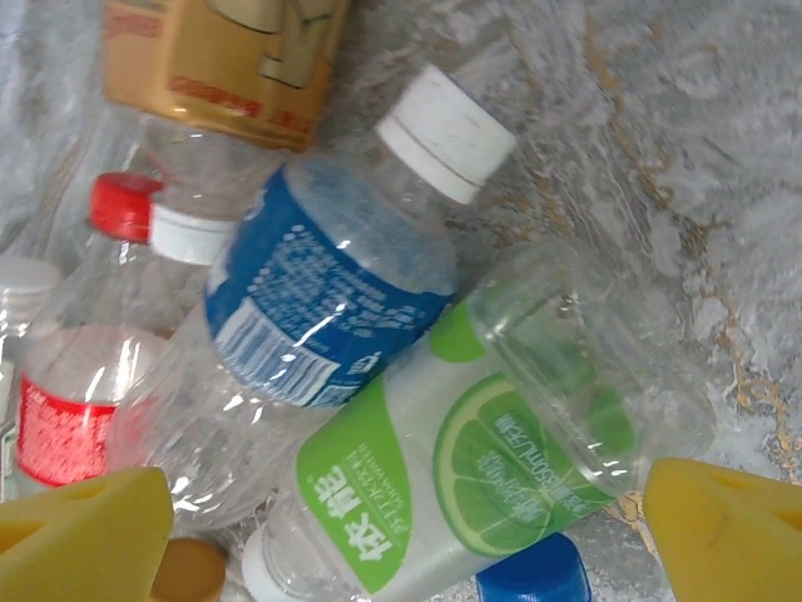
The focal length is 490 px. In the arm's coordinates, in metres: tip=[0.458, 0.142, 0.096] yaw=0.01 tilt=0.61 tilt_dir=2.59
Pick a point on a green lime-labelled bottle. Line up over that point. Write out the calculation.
Green lime-labelled bottle: pixel (464, 489)
Where the gripper would land: (453, 446)
Gap right in the picture ≈ 0.003 m
Gap up in the picture ≈ -0.010 m
Picture right, in the arm's axes = (cos(yaw), sin(yaw)) = (cos(0.01), sin(0.01)) = (1.000, 0.010)
Picture up, in the arm's axes = (-sin(yaw), cos(yaw)) = (-0.010, 1.000)
Move = gap right × picture right + gap up × picture up = 0.003 × (1.000, 0.010) + (-0.010) × (-0.010, 1.000) = (0.003, -0.010) m
Goal = tip + move = (0.458, 0.142) + (0.003, -0.010) = (0.461, 0.132) m
Distance to move = √(0.003² + (-0.010)²) = 0.010 m
Already lined up (within 0.02 m)? 0.010 < 0.02, so yes
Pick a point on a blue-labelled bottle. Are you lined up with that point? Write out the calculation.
Blue-labelled bottle: pixel (326, 301)
Where the gripper would land: (453, 446)
Gap right in the picture ≈ -0.030 m
Gap up in the picture ≈ 0.032 m
Picture right, in the arm's axes = (cos(yaw), sin(yaw)) = (cos(0.01), sin(0.01)) = (1.000, 0.010)
Picture up, in the arm's axes = (-sin(yaw), cos(yaw)) = (-0.010, 1.000)
Move = gap right × picture right + gap up × picture up = -0.030 × (1.000, 0.010) + 0.032 × (-0.010, 1.000) = (-0.030, 0.032) m
Goal = tip + move = (0.458, 0.142) + (-0.030, 0.032) = (0.428, 0.174) m
Distance to move = √((-0.030)² + 0.032²) = 0.044 m
Lined up (within 0.02 m)? 0.044 ≥ 0.02, so no
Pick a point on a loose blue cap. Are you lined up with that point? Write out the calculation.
Loose blue cap: pixel (533, 580)
Where the gripper would land: (453, 446)
Gap right in the picture ≈ 0.014 m
Gap up in the picture ≈ -0.040 m
Picture right, in the arm's axes = (cos(yaw), sin(yaw)) = (cos(0.01), sin(0.01)) = (1.000, 0.010)
Picture up, in the arm's axes = (-sin(yaw), cos(yaw)) = (-0.010, 1.000)
Move = gap right × picture right + gap up × picture up = 0.014 × (1.000, 0.010) + (-0.040) × (-0.010, 1.000) = (0.014, -0.040) m
Goal = tip + move = (0.458, 0.142) + (0.014, -0.040) = (0.472, 0.102) m
Distance to move = √(0.014² + (-0.040)²) = 0.042 m
Lined up (within 0.02 m)? 0.042 ≥ 0.02, so no
